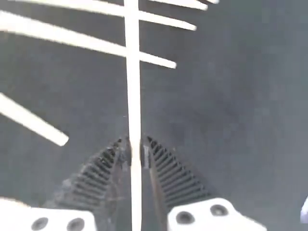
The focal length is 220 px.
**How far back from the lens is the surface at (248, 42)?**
About 21.2 cm from the camera.

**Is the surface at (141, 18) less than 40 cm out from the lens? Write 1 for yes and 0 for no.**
1

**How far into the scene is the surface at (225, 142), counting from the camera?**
About 23.1 cm from the camera.

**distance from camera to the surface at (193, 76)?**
It's 20.4 cm away.

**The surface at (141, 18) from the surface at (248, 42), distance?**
It comes to 10.8 cm.

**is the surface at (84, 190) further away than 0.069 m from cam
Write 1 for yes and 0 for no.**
1

